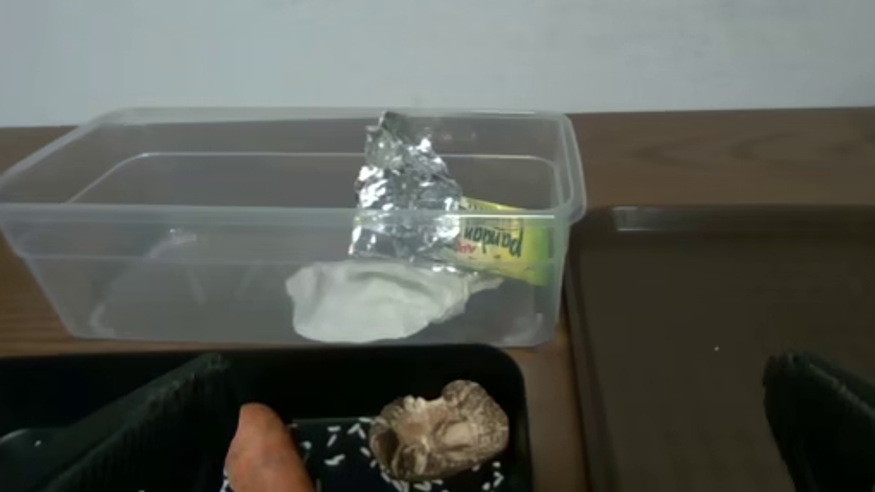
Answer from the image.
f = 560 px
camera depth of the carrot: 9.1 in
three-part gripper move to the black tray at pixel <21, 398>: left: 9.3 in / down: 5.6 in / forward: 4.9 in
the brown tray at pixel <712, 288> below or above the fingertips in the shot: above
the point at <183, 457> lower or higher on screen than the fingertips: lower
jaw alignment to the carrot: left: 3.9 in / down: 5.3 in
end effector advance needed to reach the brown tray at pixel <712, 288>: 9.1 in
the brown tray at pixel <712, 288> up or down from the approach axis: down
